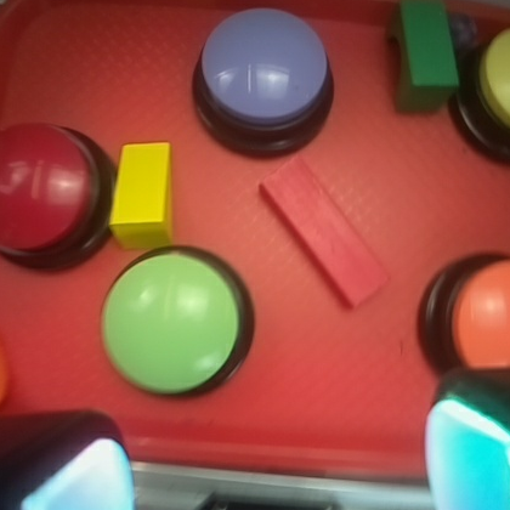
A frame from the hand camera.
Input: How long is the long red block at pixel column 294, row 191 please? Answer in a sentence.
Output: A ruler laid along the long red block at pixel column 294, row 191 would read about 8.9 cm.
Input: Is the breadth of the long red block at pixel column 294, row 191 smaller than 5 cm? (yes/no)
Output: yes
